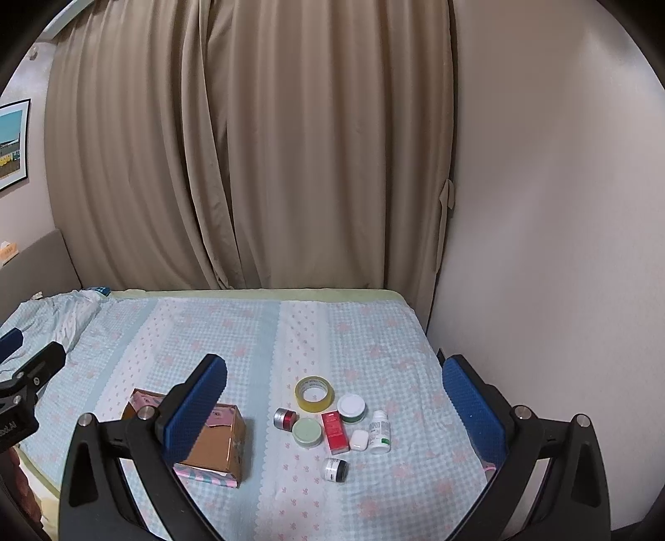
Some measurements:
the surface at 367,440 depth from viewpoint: 503 millimeters
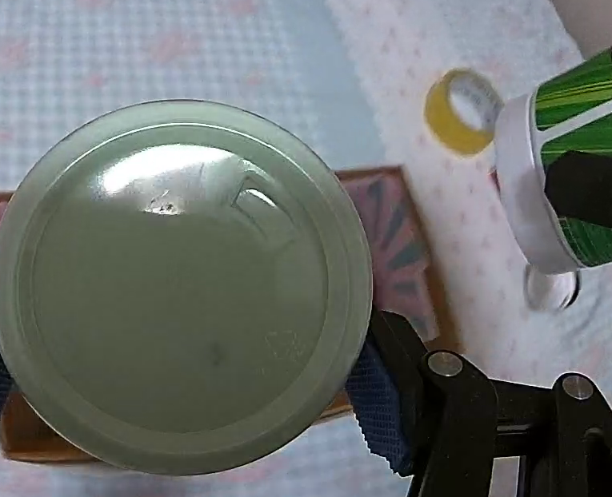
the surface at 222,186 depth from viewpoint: 92 millimeters
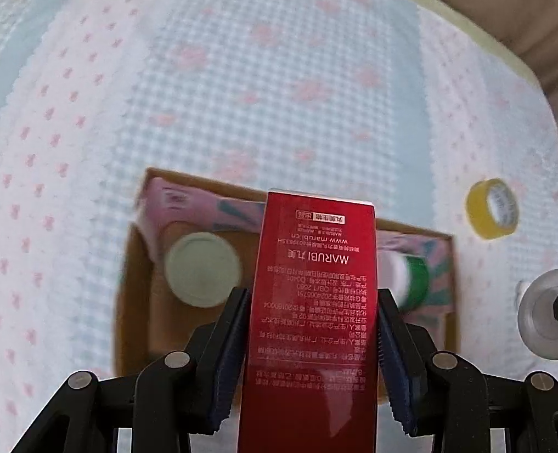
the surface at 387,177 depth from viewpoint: 424 millimeters
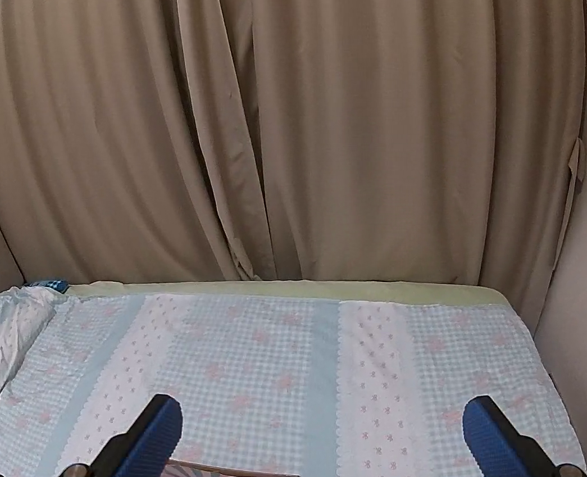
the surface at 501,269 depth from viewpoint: 923 millimeters
